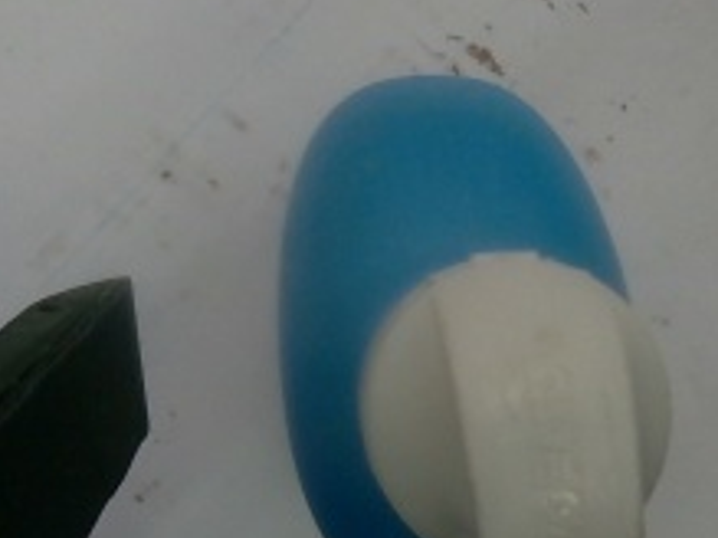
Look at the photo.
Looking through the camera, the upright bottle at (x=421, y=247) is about 8 cm away.
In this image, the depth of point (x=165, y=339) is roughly 26 cm.
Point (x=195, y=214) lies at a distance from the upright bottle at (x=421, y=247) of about 19 cm.
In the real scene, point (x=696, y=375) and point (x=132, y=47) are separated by 24 cm, point to point.
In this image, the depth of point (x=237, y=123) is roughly 26 cm.
